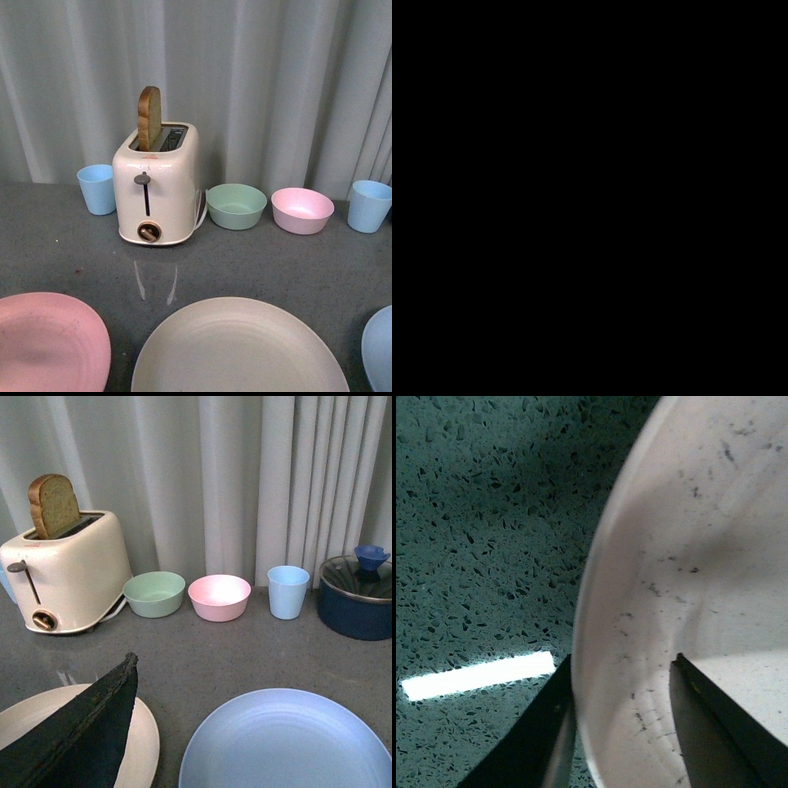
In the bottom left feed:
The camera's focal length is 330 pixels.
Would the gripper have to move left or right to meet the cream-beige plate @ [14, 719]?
left

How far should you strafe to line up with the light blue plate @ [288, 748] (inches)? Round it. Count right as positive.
2

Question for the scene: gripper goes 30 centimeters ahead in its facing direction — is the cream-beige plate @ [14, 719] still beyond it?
no

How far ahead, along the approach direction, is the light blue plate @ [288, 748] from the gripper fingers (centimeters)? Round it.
16

